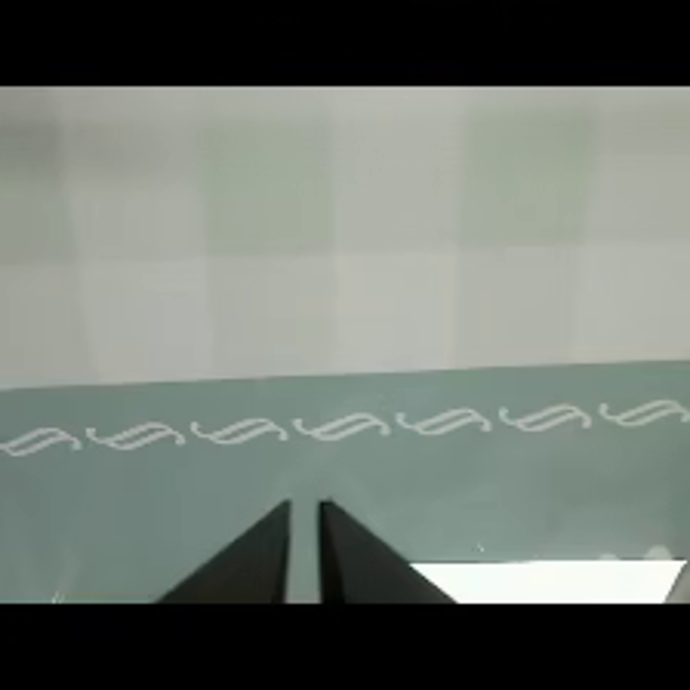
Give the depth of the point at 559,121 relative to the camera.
About 23.4 centimeters.
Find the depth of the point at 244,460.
About 26.6 centimeters.
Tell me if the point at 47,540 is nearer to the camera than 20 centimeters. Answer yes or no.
No.
